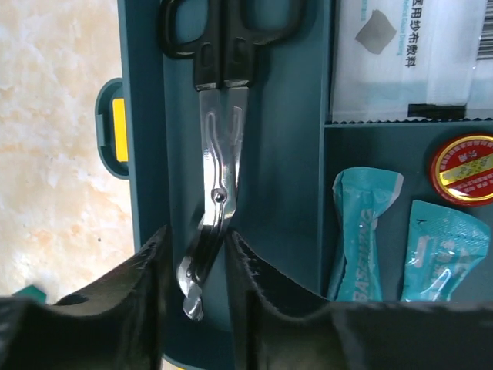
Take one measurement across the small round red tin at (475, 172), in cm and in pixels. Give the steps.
True span ≈ 2.4 cm
Endpoints: (475, 134), (475, 205)
Apparent span = 205 − 134 = 71 px
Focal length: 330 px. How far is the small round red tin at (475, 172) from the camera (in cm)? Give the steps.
Distance from the camera = focal length × true span ÷ apparent span = 330 × 2.4 ÷ 71 = 11.2 cm
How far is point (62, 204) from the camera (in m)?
0.333
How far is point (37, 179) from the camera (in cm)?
33.9
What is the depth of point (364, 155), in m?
0.126
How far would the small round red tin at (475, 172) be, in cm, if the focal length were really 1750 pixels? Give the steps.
Distance from the camera = focal length × true span ÷ apparent span = 1750 × 2.4 ÷ 71 = 59.2 cm
